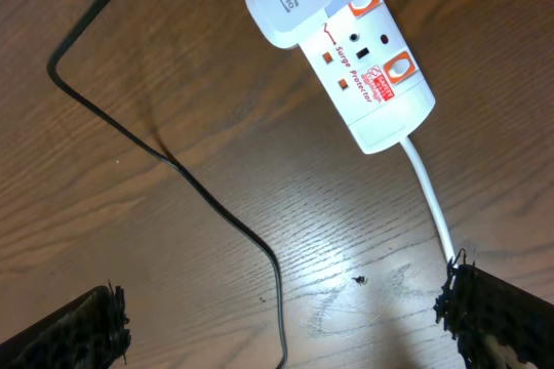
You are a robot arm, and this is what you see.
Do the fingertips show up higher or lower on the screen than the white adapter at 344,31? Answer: lower
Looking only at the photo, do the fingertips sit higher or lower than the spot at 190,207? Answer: lower
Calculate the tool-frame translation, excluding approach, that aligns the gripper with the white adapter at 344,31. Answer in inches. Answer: right 2.0 in; up 2.8 in
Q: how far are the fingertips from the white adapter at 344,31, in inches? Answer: 8.2 in
